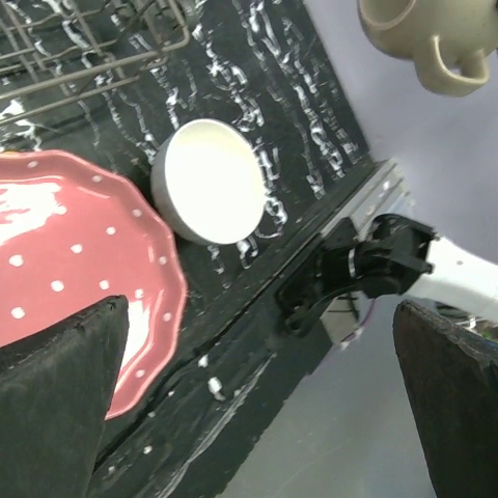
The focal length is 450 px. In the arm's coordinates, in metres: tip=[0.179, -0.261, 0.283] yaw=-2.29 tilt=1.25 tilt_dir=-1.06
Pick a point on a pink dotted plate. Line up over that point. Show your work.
Pink dotted plate: pixel (33, 236)
Going straight down, the gripper lands at: (7, 333)
Gap right in the picture ≈ -0.005 m, ignoring height (the point only appears right of the landing spot because of the viewpoint)
Gap up in the picture ≈ 0.065 m
Picture right, in the arm's axes = (cos(yaw), sin(yaw)) = (cos(-2.29), sin(-2.29)) = (-0.659, -0.752)
Picture up, in the arm's axes = (-sin(yaw), cos(yaw)) = (0.752, -0.659)
Move = gap right × picture right + gap up × picture up = -0.005 × (-0.659, -0.752) + 0.065 × (0.752, -0.659) = (0.052, -0.039) m
Target = tip + move = (0.179, -0.261) + (0.052, -0.039) = (0.231, -0.300) m
Length of the move = √(0.052² + (-0.039)²) = 0.065 m
Lined up before moving (within 0.02 m)? 0.065 ≥ 0.02, so no
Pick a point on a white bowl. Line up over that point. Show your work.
White bowl: pixel (208, 182)
Going straight down, the gripper lands at: (7, 333)
Gap right in the picture ≈ 0.136 m
Gap up in the picture ≈ 0.141 m
Picture right, in the arm's axes = (cos(yaw), sin(yaw)) = (cos(-2.29), sin(-2.29)) = (-0.659, -0.752)
Picture up, in the arm's axes = (-sin(yaw), cos(yaw)) = (0.752, -0.659)
Move = gap right × picture right + gap up × picture up = 0.136 × (-0.659, -0.752) + 0.141 × (0.752, -0.659) = (0.016, -0.195) m
Target = tip + move = (0.179, -0.261) + (0.016, -0.195) = (0.195, -0.456) m
Length of the move = √(0.016² + (-0.195)²) = 0.196 m
Lined up before moving (within 0.02 m)? 0.196 ≥ 0.02, so no
